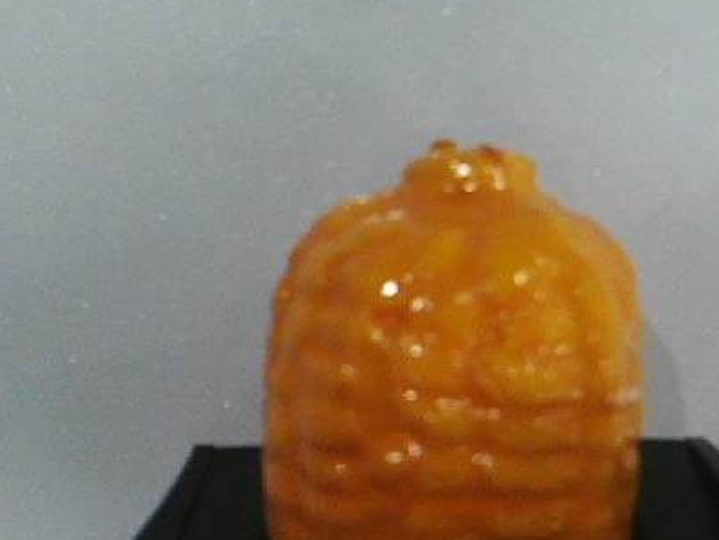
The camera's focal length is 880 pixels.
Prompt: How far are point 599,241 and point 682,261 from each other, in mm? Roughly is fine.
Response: 14 mm

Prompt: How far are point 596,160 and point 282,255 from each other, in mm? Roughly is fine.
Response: 52 mm

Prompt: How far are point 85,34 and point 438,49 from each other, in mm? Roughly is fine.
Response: 56 mm

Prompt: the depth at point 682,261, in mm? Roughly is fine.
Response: 133 mm

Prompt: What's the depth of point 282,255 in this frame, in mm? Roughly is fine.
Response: 144 mm

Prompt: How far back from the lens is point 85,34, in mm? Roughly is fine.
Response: 145 mm

